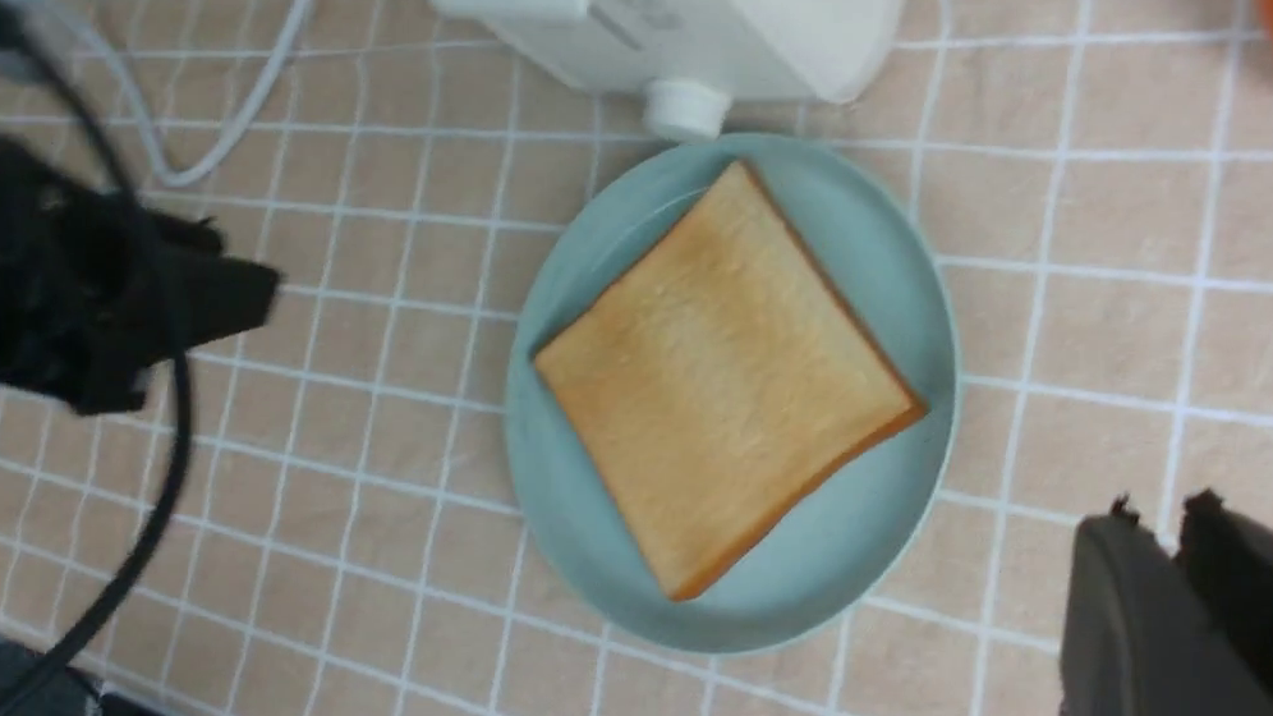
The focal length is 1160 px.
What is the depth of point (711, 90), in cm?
40.6
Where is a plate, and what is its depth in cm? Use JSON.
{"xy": [844, 567], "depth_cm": 40.1}
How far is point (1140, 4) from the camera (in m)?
0.39
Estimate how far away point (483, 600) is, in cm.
48.8
